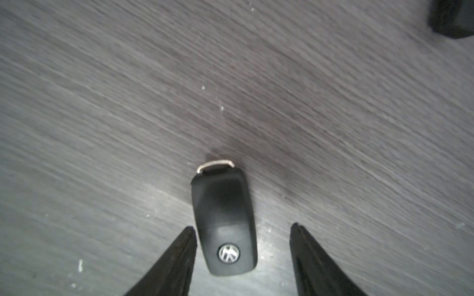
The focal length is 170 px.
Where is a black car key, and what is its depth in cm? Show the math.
Position in the image: (219, 187)
Edge pixels: (196, 223), (253, 212)
Span in the image = sqrt((253 - 196)^2 + (223 - 212)^2) = 58 px
Physical span ≈ 3.2 cm
Distance from the camera = focal length * physical span / span in the image = 170 * 3.2 / 58 = 9.4 cm
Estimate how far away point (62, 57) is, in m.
0.089
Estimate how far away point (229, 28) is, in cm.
8.9
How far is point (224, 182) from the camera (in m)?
0.089
